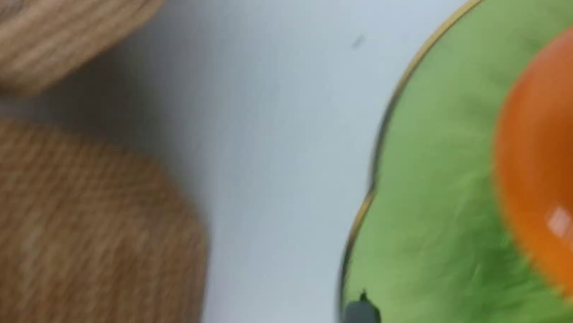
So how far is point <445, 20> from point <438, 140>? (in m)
0.063 m
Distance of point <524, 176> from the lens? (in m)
0.180 m
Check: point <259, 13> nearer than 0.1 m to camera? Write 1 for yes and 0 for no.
0
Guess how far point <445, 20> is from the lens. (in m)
0.269 m
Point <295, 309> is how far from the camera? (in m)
0.290 m
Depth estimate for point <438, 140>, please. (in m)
0.234 m
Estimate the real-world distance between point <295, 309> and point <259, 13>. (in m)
0.151 m
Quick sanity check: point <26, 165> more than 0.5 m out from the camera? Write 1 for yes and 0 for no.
0
